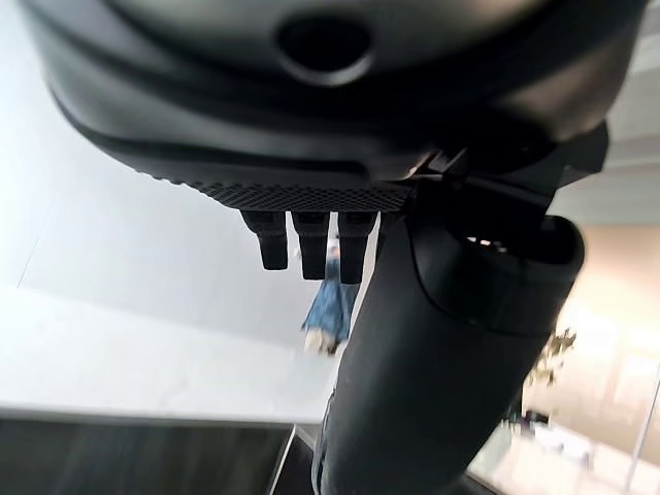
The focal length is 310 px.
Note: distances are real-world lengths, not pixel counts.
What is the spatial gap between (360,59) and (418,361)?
61mm

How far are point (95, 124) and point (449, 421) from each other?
9.7 centimetres

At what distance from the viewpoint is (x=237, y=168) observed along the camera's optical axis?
0.205 feet

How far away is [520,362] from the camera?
0.07m

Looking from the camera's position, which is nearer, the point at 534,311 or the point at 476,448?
the point at 534,311

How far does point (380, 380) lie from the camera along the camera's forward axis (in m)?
0.08

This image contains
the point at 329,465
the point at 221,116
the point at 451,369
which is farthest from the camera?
the point at 329,465

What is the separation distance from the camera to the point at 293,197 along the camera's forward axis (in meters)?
0.08

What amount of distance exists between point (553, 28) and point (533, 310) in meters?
0.05

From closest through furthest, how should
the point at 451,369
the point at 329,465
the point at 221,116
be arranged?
the point at 221,116, the point at 451,369, the point at 329,465

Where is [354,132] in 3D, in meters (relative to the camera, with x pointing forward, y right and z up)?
(0.053, 0.002, 0.022)

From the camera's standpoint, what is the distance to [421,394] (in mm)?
77

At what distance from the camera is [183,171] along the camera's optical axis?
0.06 m

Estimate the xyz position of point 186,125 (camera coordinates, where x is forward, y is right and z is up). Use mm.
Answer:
(52, -26, 22)

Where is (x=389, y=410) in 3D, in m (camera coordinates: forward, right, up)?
(0.083, 0.012, -0.040)

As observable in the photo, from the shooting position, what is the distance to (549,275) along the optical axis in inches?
2.34

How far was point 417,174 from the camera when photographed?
2.61 inches

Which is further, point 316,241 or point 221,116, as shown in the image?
point 316,241

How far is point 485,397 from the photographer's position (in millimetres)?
76

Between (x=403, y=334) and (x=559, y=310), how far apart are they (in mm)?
33

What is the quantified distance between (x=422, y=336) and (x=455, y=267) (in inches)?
0.75

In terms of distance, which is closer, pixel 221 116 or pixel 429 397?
pixel 221 116
